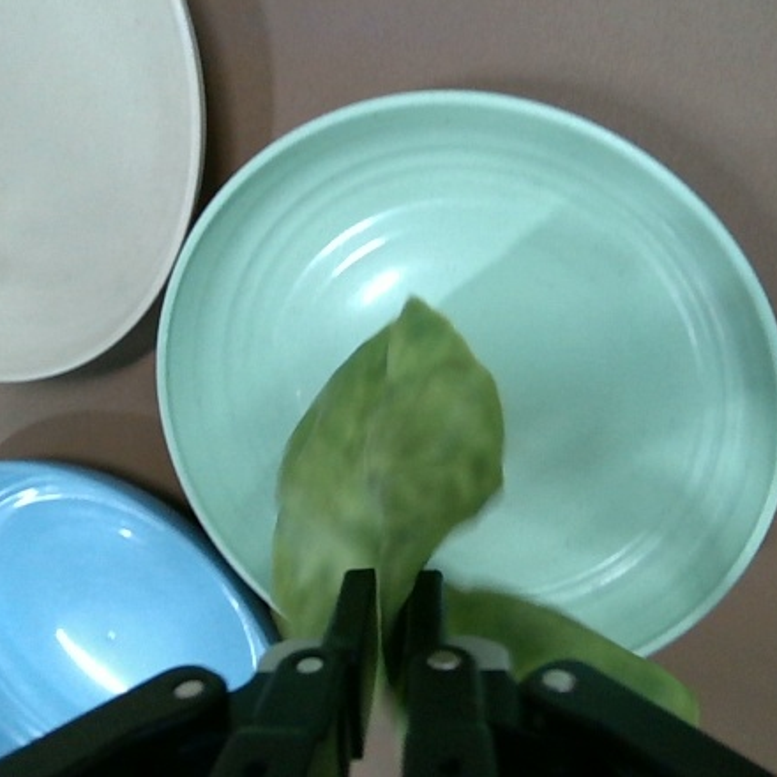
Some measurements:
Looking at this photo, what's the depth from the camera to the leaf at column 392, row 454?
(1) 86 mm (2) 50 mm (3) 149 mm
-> (3)
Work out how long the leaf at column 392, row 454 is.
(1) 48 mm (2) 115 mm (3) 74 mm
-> (3)
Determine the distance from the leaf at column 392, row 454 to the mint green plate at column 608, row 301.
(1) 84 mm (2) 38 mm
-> (1)
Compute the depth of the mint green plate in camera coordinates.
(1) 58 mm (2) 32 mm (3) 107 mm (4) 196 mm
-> (4)
